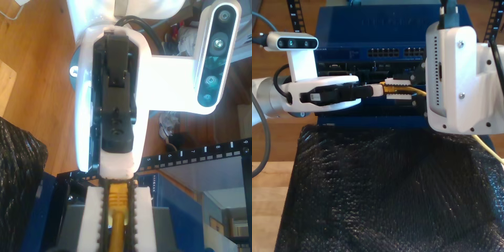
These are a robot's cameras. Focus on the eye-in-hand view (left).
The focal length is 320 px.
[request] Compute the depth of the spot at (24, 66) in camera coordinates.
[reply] 75.0 inches
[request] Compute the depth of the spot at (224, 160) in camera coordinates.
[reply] 21.3 inches
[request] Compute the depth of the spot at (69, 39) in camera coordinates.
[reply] 91.6 inches
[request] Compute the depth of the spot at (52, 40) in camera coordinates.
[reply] 85.4 inches
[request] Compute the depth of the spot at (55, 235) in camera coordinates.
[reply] 26.0 inches
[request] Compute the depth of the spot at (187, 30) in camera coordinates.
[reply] 141.7 inches
